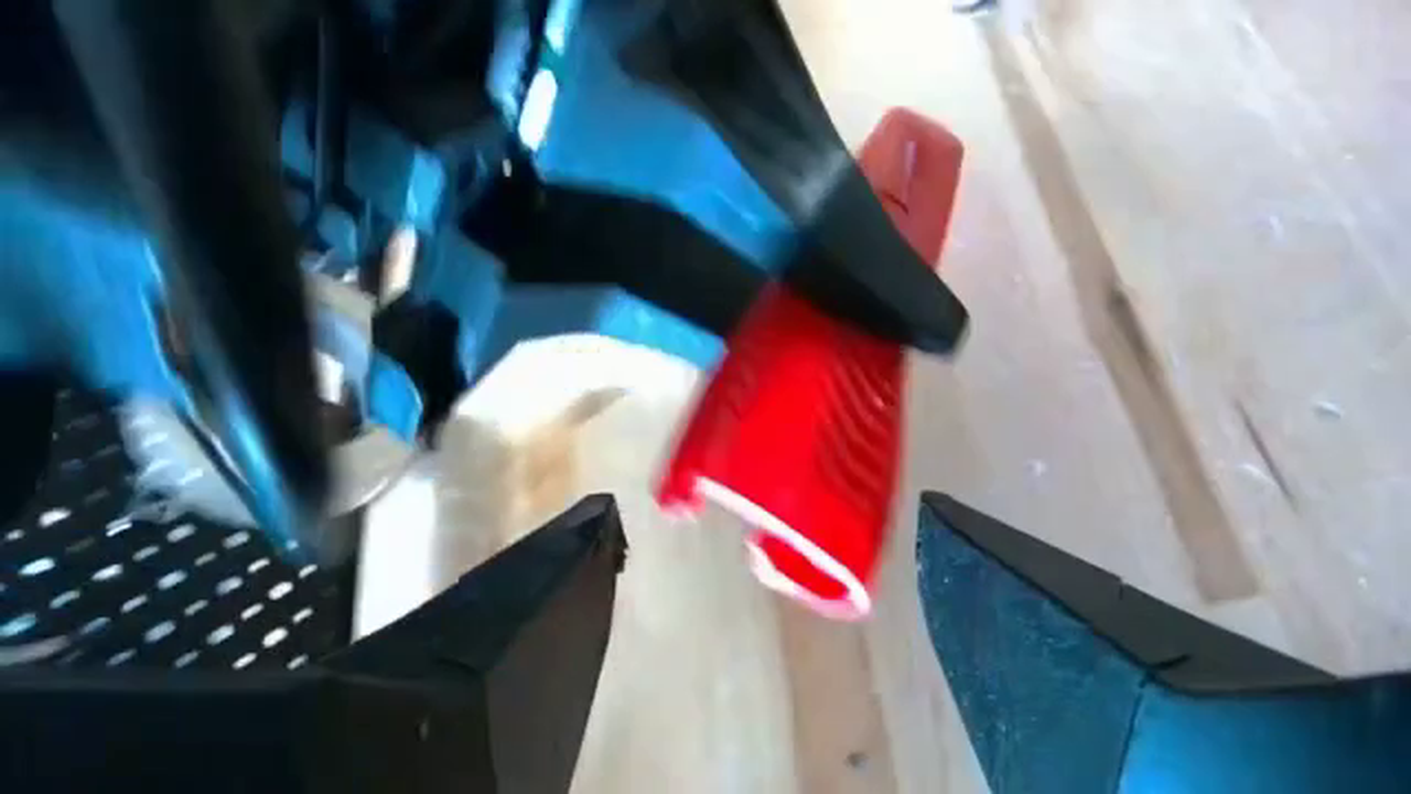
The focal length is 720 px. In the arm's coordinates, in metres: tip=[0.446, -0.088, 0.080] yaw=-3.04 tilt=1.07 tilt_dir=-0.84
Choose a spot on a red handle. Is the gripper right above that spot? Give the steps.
Red handle: at (812, 442)
Spot straight below the gripper: (776, 527)
Error right in the picture ≈ 0.012 m
Error up in the picture ≈ 0.009 m
Picture right, in the arm's axes = (cos(yaw), sin(yaw)) = (cos(-3.04), sin(-3.04)) = (-0.995, -0.101)
Picture up, in the arm's axes = (-sin(yaw), cos(yaw)) = (0.101, -0.995)
Move = error right × picture right + error up × picture up = 0.012 × (-0.995, -0.101) + 0.009 × (0.101, -0.995) = (-0.011, -0.010) m
Target = tip + move = (0.446, -0.088) + (-0.011, -0.010) = (0.435, -0.098) m
Distance to move = √((-0.011)² + (-0.010)²) = 0.015 m
Lined up (within 0.02 m)? 0.015 < 0.02, so yes
